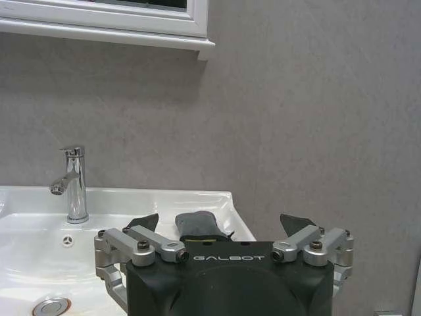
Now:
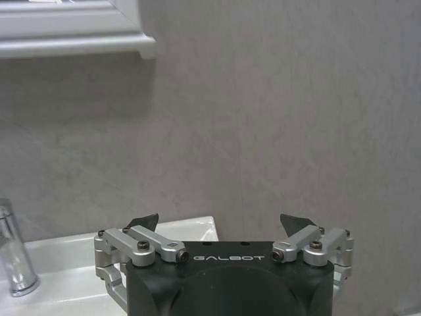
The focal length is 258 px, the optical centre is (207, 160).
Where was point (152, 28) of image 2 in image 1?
[208, 39]
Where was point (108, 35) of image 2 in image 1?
[183, 36]
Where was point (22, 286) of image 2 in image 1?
[76, 216]
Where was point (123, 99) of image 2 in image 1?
[177, 87]
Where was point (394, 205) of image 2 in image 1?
[382, 211]
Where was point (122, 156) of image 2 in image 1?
[168, 130]
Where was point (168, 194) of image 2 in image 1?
[198, 168]
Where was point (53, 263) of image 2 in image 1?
[99, 207]
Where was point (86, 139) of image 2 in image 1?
[144, 112]
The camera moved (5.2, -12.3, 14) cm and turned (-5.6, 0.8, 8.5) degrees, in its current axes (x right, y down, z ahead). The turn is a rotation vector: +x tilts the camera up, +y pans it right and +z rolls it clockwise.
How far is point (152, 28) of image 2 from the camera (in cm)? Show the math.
Match in image 1: (208, 39)
Lens distortion: small
With the camera's turn undone = (208, 39) rotated by (5.6, -0.8, -8.5) degrees = (184, 8)
Parallax in x = 184 - 152 = 32 px
Pixels from centre = 184 - 207 = -23 px
Depth = (focal length * move right - pixels from centre * move ahead) / parallax = (258 * 5.2 - (-23) * 14) / 32 = (1341.6 - (-322)) / 32 = 1663.6 / 32 = 52.0 cm
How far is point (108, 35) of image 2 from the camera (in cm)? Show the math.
Match in image 1: (183, 36)
Lens distortion: small
With the camera's turn undone = (183, 36) rotated by (5.6, -0.8, -8.5) degrees = (157, 9)
Parallax in x = 157 - 108 = 49 px
Pixels from centre = 157 - 207 = -50 px
Depth = (focal length * move right - pixels from centre * move ahead) / parallax = (258 * 5.2 - (-50) * 14) / 49 = (1341.6 - (-700)) / 49 = 2041.6 / 49 = 41.7 cm
